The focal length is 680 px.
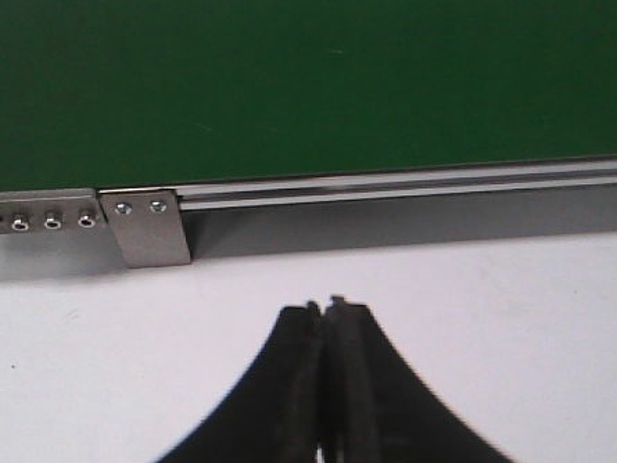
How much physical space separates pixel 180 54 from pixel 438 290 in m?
0.184

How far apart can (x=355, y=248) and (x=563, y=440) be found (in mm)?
139

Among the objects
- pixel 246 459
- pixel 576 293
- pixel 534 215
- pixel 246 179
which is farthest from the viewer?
pixel 534 215

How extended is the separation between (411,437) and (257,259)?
29.6 cm

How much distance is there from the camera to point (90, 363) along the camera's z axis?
1.117 ft

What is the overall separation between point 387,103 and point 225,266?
0.403ft

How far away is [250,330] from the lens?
1.150 feet

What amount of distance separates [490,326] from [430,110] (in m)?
0.116

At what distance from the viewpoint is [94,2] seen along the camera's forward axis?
370 mm

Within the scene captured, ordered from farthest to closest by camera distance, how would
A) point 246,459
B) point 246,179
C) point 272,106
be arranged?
point 272,106 → point 246,179 → point 246,459

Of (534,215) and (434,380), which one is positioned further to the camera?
(534,215)

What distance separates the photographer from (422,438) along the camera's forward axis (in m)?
0.078

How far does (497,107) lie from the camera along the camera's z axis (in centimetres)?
33.7

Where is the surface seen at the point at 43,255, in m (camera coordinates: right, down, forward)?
(-0.141, 0.013, 0.369)

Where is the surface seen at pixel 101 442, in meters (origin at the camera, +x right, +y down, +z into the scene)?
(-0.095, 0.097, 0.322)

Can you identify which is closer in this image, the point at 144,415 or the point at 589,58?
the point at 144,415

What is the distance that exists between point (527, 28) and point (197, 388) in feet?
0.843

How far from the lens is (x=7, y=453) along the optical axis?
319 millimetres

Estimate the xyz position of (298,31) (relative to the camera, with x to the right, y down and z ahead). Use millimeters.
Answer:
(-5, -108, 363)

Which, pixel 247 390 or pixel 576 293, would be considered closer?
pixel 247 390

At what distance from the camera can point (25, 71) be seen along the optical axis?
34.3 centimetres

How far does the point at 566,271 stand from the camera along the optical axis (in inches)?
14.61

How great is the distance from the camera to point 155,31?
14.19 inches
